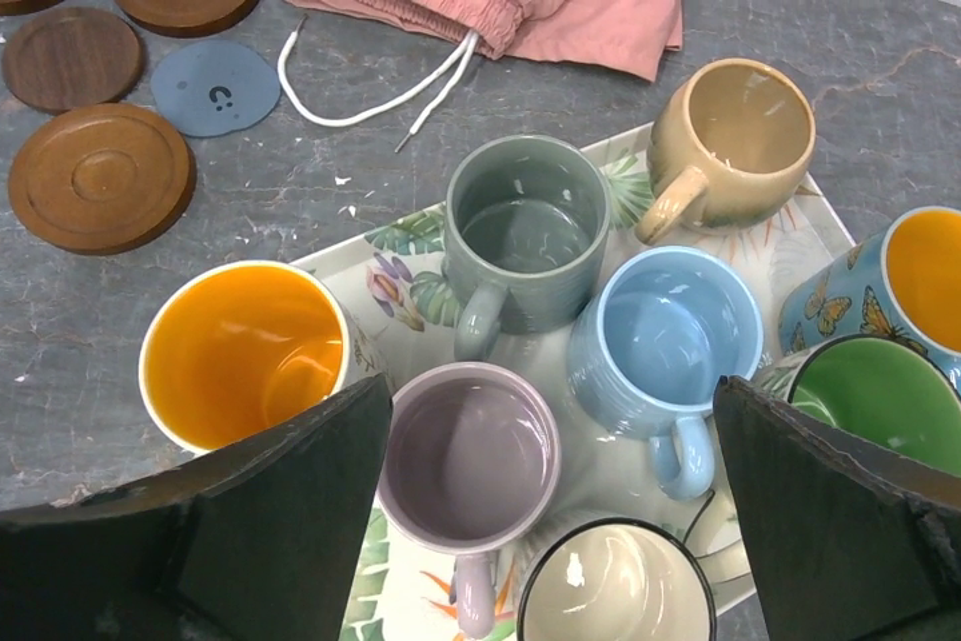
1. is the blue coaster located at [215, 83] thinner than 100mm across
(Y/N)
Y.
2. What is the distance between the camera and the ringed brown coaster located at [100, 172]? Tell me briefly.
The camera sees the ringed brown coaster located at [100, 172] at a depth of 384mm.
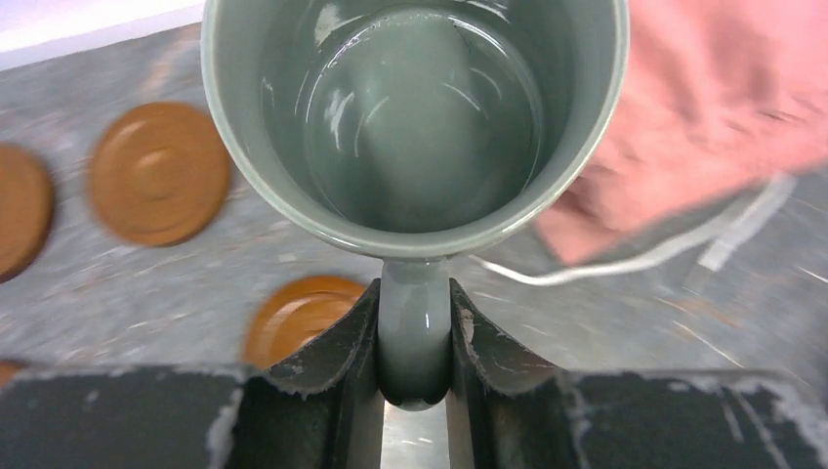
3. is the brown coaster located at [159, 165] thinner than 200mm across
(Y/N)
Y.
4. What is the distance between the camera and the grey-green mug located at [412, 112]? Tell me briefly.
The camera sees the grey-green mug located at [412, 112] at a depth of 131mm.
